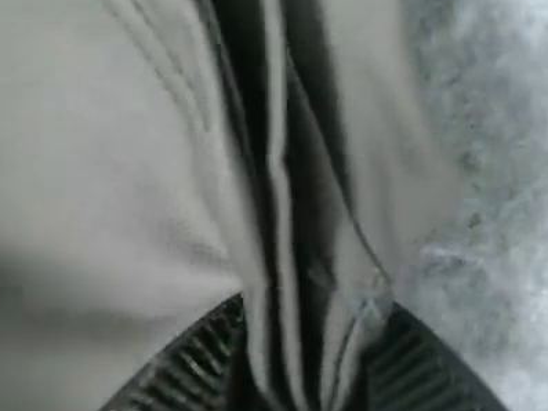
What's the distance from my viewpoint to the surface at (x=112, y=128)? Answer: 14.2 cm
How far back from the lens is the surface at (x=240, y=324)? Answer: 11.7 cm
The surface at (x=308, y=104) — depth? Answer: 11.8 cm
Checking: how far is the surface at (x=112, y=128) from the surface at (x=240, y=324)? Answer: 5.5 cm
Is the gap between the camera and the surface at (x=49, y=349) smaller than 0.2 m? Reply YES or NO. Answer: YES
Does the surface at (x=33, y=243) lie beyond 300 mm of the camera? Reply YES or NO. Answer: NO
